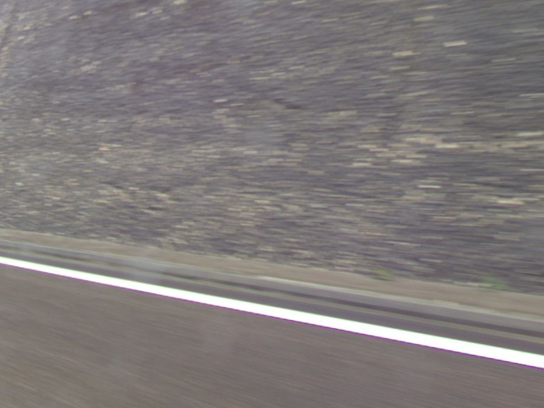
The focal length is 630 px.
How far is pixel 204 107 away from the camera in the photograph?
359 inches

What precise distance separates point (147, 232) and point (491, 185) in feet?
16.0

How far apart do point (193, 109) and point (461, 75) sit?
391 cm

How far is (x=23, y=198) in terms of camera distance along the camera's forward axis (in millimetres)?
11365

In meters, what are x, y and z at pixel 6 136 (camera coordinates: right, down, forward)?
(-5.38, -1.30, 12.22)

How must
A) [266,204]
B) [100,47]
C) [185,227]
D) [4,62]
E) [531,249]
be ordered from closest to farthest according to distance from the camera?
[531,249]
[266,204]
[185,227]
[100,47]
[4,62]

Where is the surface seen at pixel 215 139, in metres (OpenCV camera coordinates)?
(-0.82, -0.90, 8.93)

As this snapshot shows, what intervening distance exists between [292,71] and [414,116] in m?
1.82

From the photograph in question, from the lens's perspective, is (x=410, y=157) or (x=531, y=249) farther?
(x=410, y=157)

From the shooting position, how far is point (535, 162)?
6477 mm

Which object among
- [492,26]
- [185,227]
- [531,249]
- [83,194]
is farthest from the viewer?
[83,194]

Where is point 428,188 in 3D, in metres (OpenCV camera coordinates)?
(1.66, -0.17, 7.02)

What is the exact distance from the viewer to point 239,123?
8.67 meters

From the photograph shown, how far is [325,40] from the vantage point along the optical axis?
26.7 feet

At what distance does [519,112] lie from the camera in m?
6.62

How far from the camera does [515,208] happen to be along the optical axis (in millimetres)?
6473

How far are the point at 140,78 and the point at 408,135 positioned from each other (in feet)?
15.8

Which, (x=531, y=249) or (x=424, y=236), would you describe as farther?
(x=424, y=236)

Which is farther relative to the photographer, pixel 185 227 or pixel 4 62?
pixel 4 62

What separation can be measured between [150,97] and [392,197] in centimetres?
449

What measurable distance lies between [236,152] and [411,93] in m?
2.47

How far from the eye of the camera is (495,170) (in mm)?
6668

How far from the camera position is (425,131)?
7.16 meters
